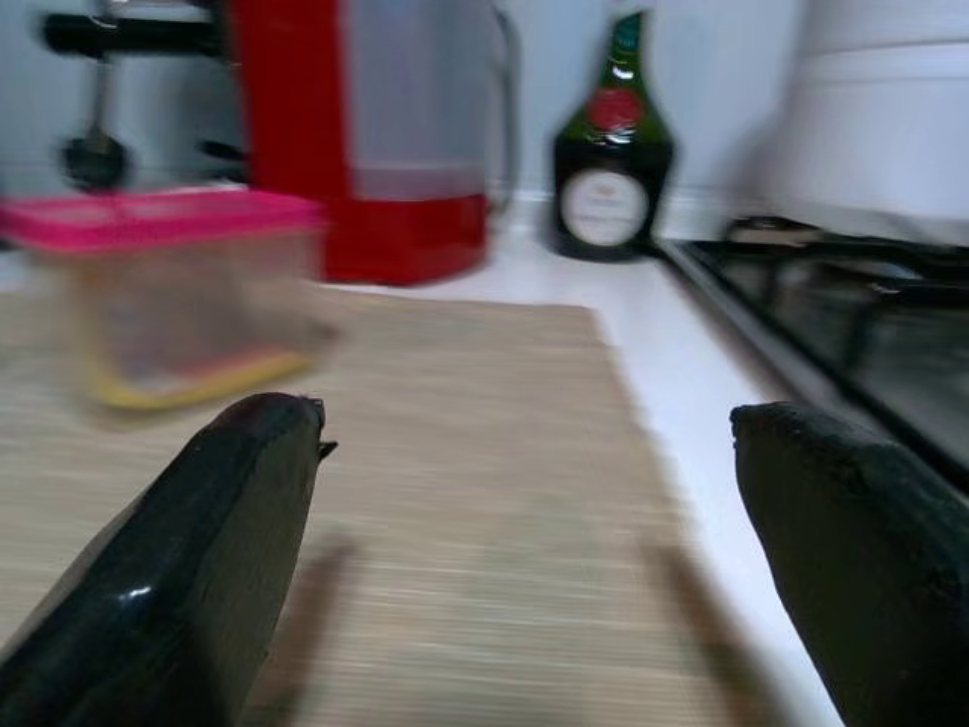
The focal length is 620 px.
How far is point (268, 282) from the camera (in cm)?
22.2
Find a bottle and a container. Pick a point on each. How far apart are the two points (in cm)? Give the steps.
Bottle: at (613, 147), depth ≈ 44.4 cm
Container: at (190, 299), depth ≈ 20.2 cm
Offset across the image ≈ 23.3 cm
Depth offset = 44.4 - 20.2 = 24.2 cm
Straight-line distance = √(offset across the image² + depth offset²) = √(23.3² + 24.2²) = 33.6 cm
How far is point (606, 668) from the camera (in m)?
0.11
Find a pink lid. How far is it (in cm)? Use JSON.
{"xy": [76, 226], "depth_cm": 17.5}
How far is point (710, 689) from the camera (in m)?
0.11
